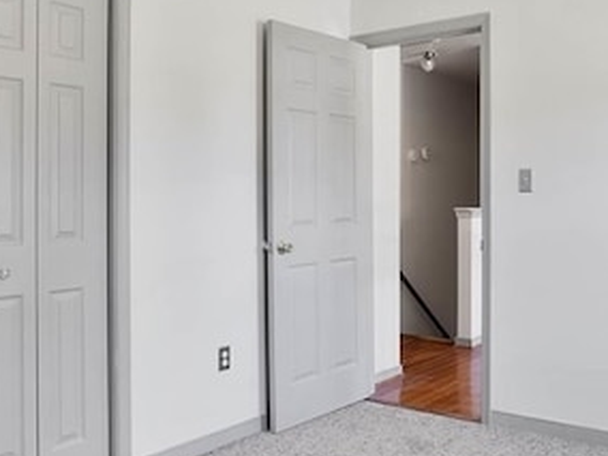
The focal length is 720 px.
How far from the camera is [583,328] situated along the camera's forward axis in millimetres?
3294

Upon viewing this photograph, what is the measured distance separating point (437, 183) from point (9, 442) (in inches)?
191

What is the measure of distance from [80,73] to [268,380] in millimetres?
1683

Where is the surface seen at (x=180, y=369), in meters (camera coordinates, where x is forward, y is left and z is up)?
(3.25, 0.53, -0.61)

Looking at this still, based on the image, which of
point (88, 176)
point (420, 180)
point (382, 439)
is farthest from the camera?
point (420, 180)

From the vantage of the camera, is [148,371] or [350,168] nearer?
[148,371]

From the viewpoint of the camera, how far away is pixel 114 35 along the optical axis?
2.97 meters

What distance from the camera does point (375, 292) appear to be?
14.6 ft

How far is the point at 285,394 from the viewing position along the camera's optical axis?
3620 millimetres

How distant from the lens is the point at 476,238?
555cm

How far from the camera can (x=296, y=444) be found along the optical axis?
11.3 feet

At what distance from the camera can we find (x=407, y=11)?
385cm

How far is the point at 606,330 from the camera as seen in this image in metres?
3.23

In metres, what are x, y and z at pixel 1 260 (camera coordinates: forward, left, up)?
(2.66, 1.06, -0.11)

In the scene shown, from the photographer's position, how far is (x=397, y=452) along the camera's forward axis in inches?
129

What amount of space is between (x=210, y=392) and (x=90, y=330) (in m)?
0.68

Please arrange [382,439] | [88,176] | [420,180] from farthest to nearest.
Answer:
[420,180]
[382,439]
[88,176]

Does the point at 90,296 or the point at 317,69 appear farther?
the point at 317,69

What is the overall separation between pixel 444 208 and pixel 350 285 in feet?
10.2

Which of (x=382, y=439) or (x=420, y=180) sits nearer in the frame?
(x=382, y=439)

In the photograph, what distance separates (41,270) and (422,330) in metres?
4.25

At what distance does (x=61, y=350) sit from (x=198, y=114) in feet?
3.75

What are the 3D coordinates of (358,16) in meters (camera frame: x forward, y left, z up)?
(4.08, -0.32, 1.22)
